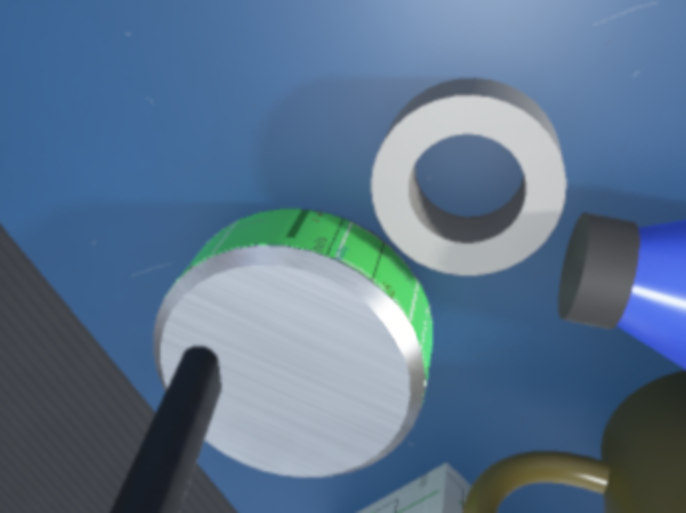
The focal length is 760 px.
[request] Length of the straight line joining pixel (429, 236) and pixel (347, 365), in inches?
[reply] ~1.7 inches
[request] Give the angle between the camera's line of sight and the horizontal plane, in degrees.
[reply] ~61°
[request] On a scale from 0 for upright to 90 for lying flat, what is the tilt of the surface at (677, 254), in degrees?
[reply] ~32°
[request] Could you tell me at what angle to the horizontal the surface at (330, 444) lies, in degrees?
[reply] ~0°
